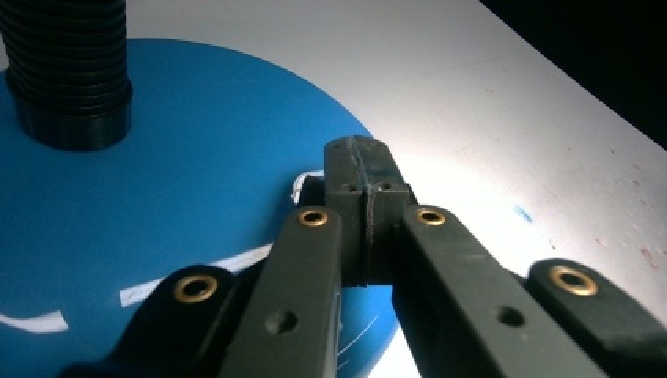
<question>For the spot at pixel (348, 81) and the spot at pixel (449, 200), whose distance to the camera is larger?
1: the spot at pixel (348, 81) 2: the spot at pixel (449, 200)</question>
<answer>1</answer>
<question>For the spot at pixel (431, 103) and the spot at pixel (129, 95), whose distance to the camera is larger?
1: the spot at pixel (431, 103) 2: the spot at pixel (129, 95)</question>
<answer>1</answer>
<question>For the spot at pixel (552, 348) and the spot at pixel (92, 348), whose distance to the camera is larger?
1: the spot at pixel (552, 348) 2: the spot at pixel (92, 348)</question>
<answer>2</answer>
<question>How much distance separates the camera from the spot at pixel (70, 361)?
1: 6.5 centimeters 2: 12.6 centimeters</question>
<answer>1</answer>
